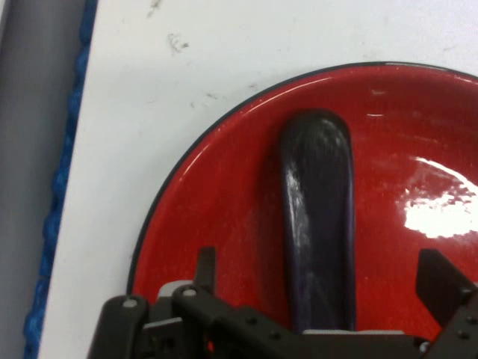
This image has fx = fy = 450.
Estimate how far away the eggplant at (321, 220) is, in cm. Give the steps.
Real size ~ 3.5 cm
Opposite edges: (285, 223), (354, 218)
Size in the image = sqrt((354 - 285)**2 + (223 - 218)**2) = 69 px
Depth = focal length * real size / size in the image = 450 * 3.5 / 69 = 22.8 cm
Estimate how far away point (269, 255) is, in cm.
24.8
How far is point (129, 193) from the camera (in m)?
0.266
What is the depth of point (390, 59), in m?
0.274
